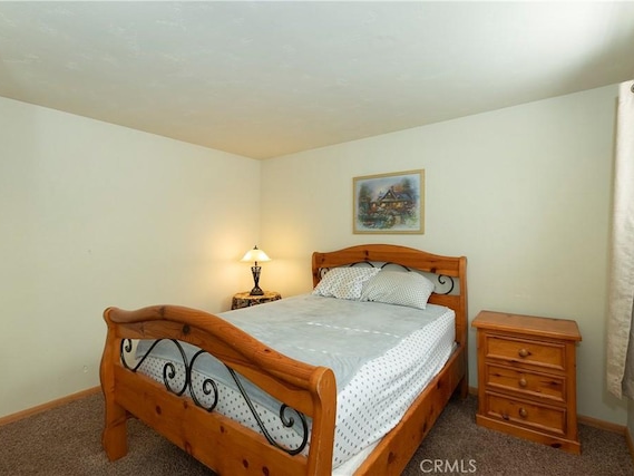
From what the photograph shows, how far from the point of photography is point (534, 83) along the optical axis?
222 centimetres

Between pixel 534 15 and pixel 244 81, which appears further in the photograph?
pixel 244 81

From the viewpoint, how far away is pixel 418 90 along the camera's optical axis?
2.33 m

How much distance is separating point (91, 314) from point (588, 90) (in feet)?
14.2

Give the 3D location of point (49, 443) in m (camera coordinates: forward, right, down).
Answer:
(2.13, -1.77, 1.35)

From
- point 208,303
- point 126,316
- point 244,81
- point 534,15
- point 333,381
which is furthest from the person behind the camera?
point 208,303

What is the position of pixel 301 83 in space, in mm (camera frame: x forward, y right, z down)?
(2199, -106, -1050)

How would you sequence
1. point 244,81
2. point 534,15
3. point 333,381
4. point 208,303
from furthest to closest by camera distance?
point 208,303
point 244,81
point 534,15
point 333,381

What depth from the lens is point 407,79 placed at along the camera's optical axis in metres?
2.16

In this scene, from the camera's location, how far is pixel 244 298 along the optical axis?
3683mm

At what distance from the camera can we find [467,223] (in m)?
2.84

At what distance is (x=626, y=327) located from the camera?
5.82 feet

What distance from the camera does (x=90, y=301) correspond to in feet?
9.36

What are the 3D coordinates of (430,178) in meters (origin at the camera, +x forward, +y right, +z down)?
(3.04, 1.06, -0.55)

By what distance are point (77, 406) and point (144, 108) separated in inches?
97.2

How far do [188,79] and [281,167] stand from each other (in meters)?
2.09

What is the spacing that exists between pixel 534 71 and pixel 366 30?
3.96ft

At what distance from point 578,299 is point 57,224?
4.10 meters

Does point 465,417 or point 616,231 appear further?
point 465,417

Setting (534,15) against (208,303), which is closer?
(534,15)

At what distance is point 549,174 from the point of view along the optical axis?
2.47 m

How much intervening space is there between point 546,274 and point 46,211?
398 centimetres

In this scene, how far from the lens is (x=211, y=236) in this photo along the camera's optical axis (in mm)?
3800
